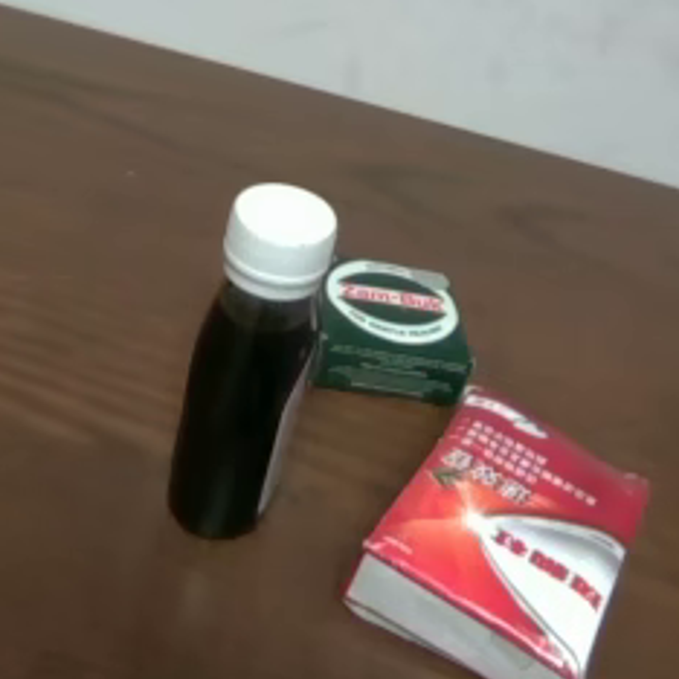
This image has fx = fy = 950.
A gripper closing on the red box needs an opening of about 66mm.
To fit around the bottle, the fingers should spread 34mm.
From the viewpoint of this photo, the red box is 269mm away.
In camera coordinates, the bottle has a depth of 266mm.
